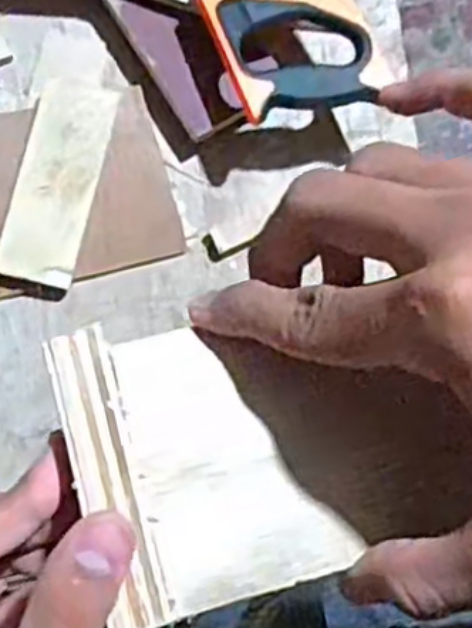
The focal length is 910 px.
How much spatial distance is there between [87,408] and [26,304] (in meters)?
0.488

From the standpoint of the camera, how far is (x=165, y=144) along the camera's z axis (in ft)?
2.514

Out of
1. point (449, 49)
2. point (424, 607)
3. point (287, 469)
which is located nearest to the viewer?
point (424, 607)

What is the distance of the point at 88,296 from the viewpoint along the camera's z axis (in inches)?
29.35

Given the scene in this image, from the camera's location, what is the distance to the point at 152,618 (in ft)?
0.845

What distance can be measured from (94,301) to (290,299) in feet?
1.660

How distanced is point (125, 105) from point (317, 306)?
1.770ft

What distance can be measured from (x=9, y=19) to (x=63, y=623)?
62.8cm

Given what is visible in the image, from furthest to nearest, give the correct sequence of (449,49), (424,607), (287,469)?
(449,49), (287,469), (424,607)

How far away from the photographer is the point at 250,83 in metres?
0.682

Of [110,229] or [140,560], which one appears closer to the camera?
[140,560]

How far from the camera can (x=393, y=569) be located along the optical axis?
0.831 feet

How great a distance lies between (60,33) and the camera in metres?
0.759

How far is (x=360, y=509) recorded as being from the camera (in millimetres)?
272

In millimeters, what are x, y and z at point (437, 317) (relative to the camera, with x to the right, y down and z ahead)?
(46, 1, 215)

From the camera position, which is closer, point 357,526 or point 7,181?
point 357,526

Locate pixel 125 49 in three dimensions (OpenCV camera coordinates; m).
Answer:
(-0.095, -0.229, 0.765)

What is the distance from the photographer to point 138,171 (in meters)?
0.751

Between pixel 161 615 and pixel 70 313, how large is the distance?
1.655 ft

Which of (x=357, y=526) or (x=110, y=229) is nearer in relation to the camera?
(x=357, y=526)

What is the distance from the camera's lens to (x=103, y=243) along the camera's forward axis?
74.5 cm

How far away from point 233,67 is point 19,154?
0.191 m

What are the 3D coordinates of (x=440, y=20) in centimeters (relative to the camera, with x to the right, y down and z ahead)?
(32.0, -46.2, 142.8)
